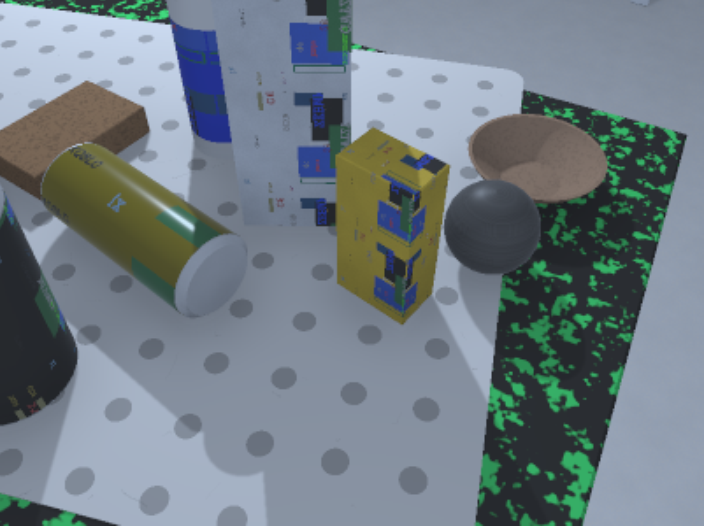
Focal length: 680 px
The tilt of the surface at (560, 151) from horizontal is 42 degrees.
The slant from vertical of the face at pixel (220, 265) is 0 degrees.
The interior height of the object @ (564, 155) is 0.02 m.
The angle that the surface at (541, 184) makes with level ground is 0 degrees.
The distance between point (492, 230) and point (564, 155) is 0.14 m.
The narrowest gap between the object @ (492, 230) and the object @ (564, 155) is 0.01 m.
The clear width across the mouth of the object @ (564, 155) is 0.09 m.
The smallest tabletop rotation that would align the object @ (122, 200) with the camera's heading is 51 degrees.
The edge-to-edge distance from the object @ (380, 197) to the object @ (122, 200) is 0.05 m.
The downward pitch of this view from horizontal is 48 degrees.
